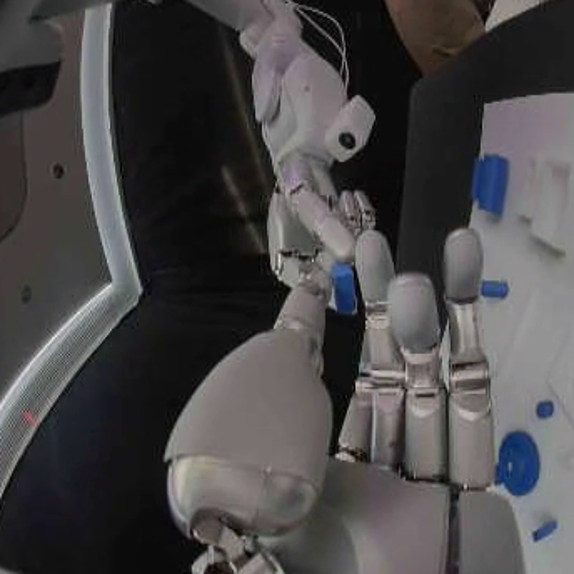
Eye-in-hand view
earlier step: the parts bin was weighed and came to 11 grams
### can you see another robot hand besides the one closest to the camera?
yes, there's another robot hand further up in the view.

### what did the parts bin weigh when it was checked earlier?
it weighed 11 grams.

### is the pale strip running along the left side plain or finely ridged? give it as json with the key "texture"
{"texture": "finely ridged"}

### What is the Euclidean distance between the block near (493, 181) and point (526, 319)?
5.3 inches

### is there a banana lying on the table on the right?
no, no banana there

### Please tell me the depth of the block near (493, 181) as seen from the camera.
7.1 inches

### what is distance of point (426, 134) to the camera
16.3 inches

